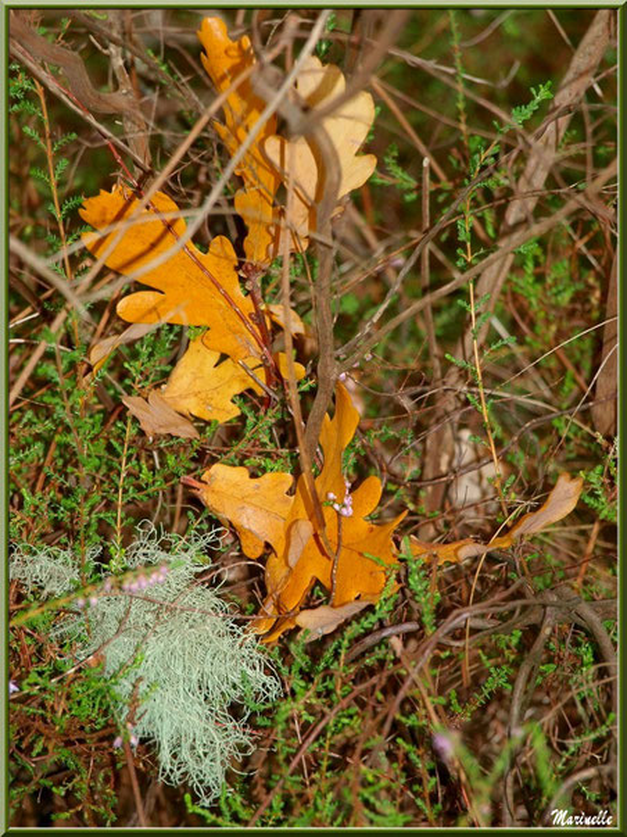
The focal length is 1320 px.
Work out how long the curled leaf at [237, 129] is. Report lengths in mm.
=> 87 mm
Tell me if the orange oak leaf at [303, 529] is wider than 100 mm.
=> No
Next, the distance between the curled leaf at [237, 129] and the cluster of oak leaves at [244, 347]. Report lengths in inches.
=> 3.2 in
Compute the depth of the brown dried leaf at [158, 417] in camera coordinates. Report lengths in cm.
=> 49.3 cm
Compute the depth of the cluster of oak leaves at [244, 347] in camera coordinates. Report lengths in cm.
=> 49.5 cm
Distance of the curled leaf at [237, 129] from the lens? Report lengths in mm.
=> 466 mm
